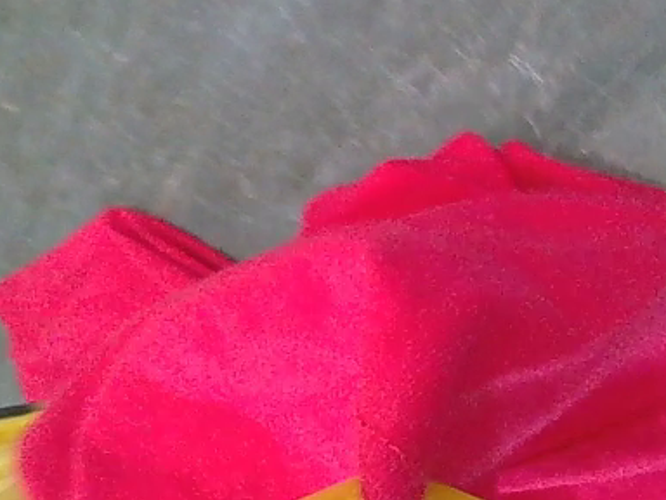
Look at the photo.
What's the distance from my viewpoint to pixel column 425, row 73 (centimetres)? The range from the camera to pixel column 425, row 73 is 30.9 centimeters.
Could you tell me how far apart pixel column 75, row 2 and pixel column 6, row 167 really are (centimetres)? From pixel column 75, row 2 to pixel column 6, row 167 it is 15.1 centimeters.
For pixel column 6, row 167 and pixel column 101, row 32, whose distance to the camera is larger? Comparing pixel column 101, row 32 and pixel column 6, row 167, the more distant object is pixel column 6, row 167.
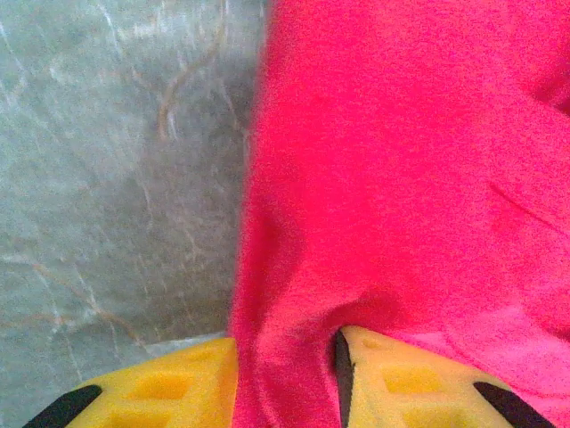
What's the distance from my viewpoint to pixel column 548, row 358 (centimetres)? The range from the camera to pixel column 548, row 358 is 11.9 centimeters.
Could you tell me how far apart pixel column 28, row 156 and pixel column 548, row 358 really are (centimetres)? From pixel column 28, row 156 to pixel column 548, row 358 it is 16.5 centimeters.
